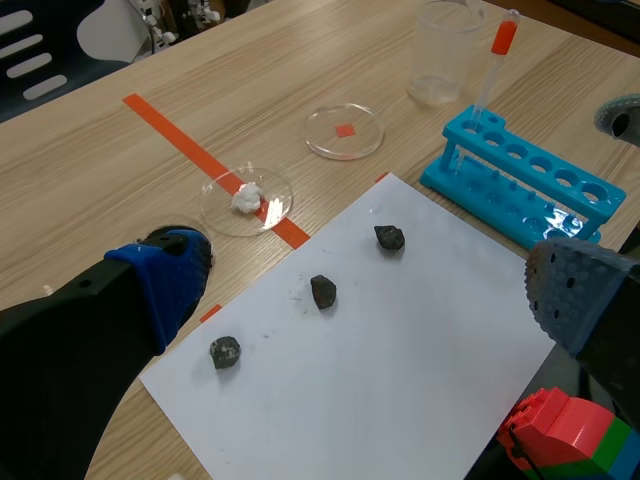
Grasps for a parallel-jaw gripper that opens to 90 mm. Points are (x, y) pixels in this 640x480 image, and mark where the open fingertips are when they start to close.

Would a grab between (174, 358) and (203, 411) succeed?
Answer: No

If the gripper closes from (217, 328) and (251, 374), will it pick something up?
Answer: Yes

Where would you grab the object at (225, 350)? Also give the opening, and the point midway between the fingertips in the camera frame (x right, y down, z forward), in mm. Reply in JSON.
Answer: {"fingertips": [[214, 336], [241, 375]], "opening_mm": 38, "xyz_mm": [-72, 81, 294]}

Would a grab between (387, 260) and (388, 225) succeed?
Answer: Yes

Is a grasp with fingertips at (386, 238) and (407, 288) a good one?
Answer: No

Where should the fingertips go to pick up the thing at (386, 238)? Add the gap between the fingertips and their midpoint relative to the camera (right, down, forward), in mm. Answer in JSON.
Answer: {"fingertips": [[350, 234], [424, 251]], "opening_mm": 67, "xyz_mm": [57, -4, 354]}

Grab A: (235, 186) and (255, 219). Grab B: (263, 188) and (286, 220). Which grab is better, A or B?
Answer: A

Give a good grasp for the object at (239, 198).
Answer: [[229, 194], [271, 207]]

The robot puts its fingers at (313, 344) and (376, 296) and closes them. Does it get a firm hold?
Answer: No

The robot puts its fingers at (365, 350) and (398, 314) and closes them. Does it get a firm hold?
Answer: No

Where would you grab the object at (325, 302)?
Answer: [[303, 311], [338, 279]]

